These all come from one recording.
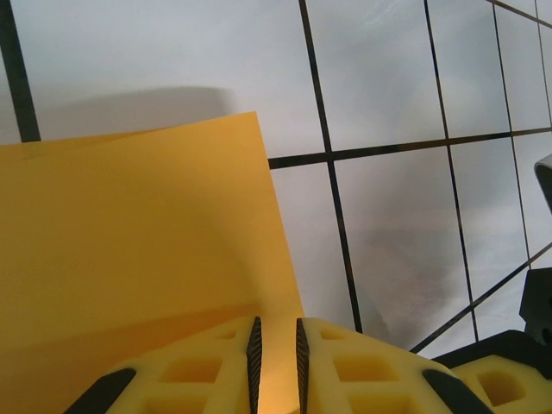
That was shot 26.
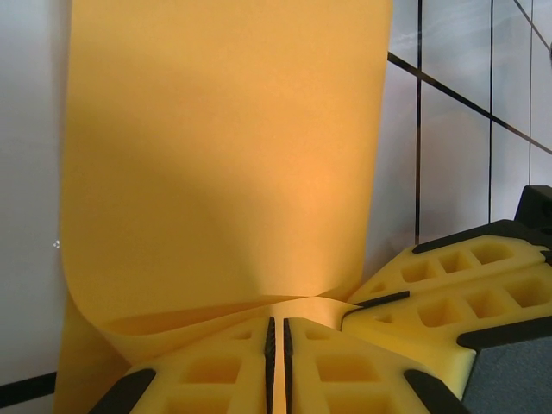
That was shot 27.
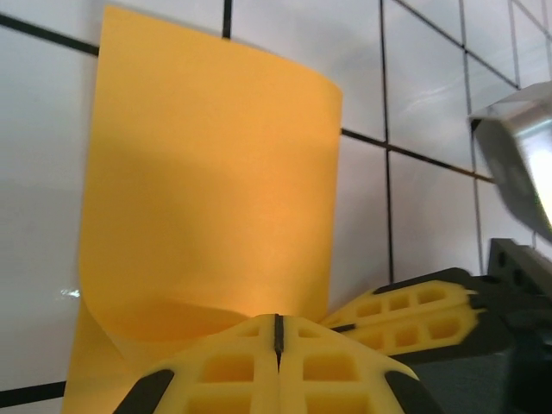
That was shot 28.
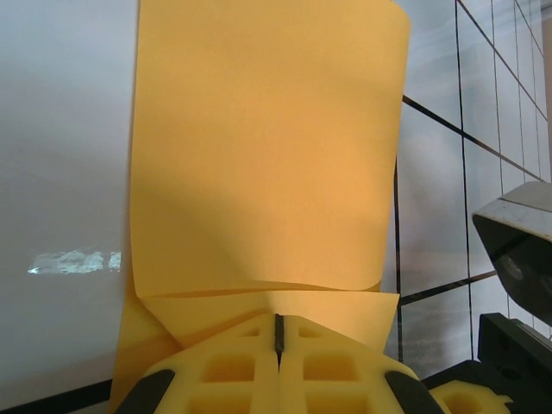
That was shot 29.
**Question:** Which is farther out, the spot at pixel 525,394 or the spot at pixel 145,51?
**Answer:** The spot at pixel 525,394.

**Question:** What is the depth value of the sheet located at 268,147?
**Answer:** About 0.104 m.

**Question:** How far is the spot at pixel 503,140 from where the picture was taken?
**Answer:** About 0.315 m.

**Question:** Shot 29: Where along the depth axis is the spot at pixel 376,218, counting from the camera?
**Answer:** About 0.144 m.

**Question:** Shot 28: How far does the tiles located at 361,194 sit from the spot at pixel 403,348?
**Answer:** About 0.081 m.

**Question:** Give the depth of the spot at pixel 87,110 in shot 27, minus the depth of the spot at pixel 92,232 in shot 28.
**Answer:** -0.032 m.

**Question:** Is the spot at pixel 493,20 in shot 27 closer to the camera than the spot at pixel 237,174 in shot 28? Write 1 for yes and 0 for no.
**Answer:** 0

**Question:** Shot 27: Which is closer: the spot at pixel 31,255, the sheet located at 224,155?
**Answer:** The spot at pixel 31,255.

